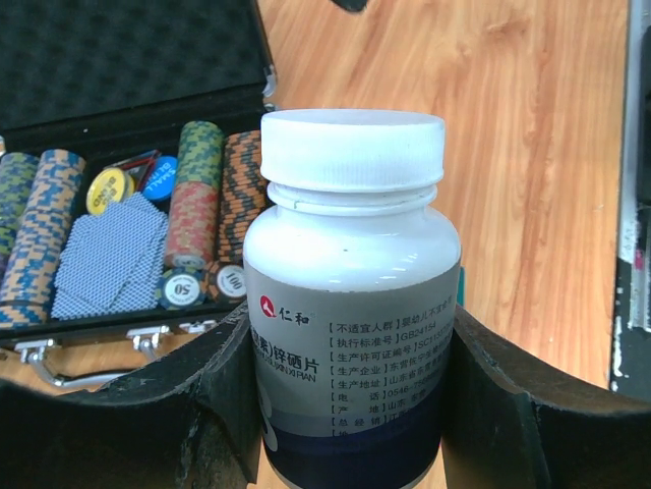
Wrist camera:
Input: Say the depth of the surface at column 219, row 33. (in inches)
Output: 15.8 inches.
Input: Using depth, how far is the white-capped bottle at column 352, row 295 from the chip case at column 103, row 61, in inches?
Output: 17.4 inches.
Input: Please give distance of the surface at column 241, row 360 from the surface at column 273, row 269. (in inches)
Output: 1.0 inches.
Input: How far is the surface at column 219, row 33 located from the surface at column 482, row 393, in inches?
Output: 16.0 inches.
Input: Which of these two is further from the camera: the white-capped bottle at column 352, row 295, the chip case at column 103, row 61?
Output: The chip case.
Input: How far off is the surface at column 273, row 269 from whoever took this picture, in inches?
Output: 3.4 inches.
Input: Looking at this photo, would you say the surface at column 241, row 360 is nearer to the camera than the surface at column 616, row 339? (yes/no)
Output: Yes.
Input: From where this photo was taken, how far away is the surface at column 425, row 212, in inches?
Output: 3.5 inches.
